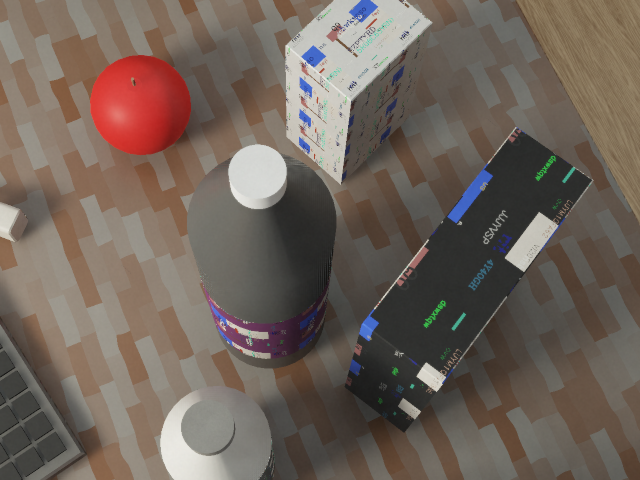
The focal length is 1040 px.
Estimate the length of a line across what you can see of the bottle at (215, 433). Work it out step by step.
True size ~ 6.7 cm
Edge pixels: (162, 433), (270, 433)
Size in pixels = 270 - 162 = 108 px
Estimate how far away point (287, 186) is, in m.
0.556
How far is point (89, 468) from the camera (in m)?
0.793
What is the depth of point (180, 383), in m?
0.814
